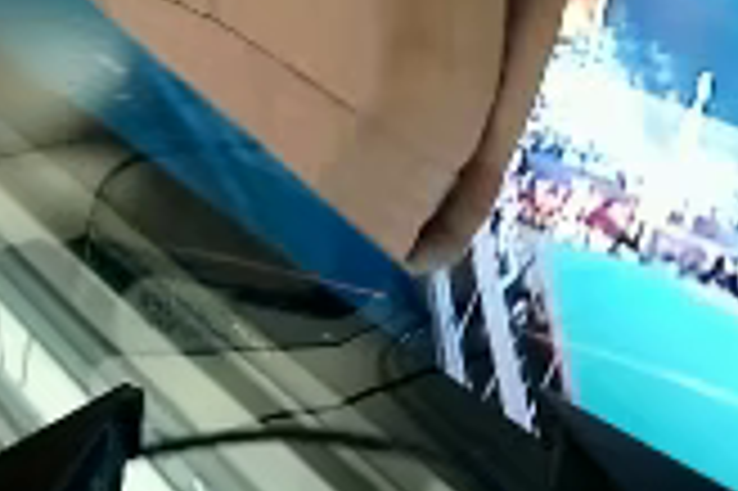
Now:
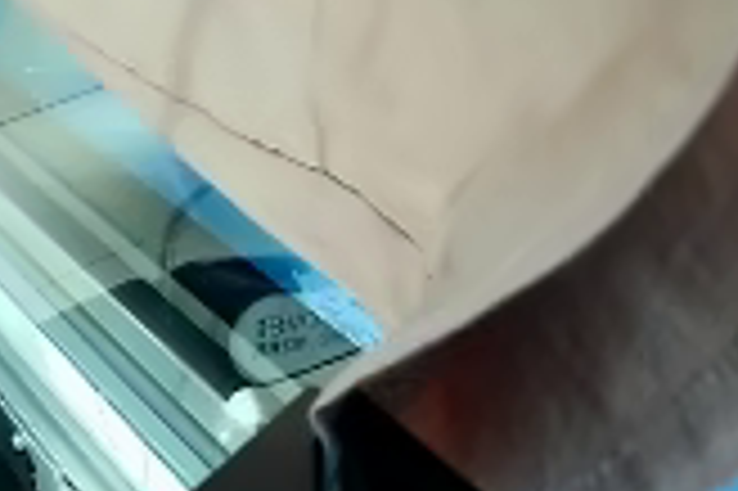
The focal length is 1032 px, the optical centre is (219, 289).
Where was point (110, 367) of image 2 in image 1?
[5, 267]
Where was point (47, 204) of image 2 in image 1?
out of view
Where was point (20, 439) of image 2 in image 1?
out of view
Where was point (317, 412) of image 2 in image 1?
on the gripper
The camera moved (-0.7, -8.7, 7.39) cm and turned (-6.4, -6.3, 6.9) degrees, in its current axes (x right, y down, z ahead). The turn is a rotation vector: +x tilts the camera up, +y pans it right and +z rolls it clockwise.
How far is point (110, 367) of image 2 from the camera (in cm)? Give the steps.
In image 1: (5, 267)
Lens distortion: small
Without the rotation = (5, 267) rotated by (6.4, 6.3, -6.9) degrees = (112, 171)
Parallax in y = 171 - 367 = -196 px
Pixels from centre = 171 - 289 = -118 px
Depth = (focal length × move down - pixels from centre × move ahead) / parallax = (1032 × (-8.7) - (-118) × 7.39) / (-196) = (-8978.4 - (-872.02)) / (-196) = -8106.38 / (-196) = 41.4 cm
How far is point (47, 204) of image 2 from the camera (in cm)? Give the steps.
In image 1: out of view, so can't triangulate
Depth by eye ≈ 42.0 cm
